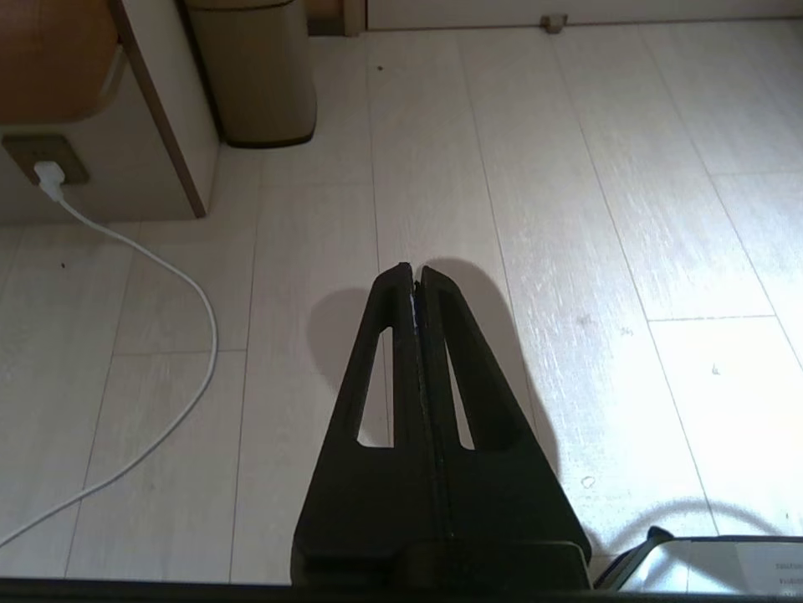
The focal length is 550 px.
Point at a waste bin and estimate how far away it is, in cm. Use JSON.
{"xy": [251, 34], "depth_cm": 79.8}
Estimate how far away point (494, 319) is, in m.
0.809
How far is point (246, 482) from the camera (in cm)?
69.3
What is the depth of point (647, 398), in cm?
74.4
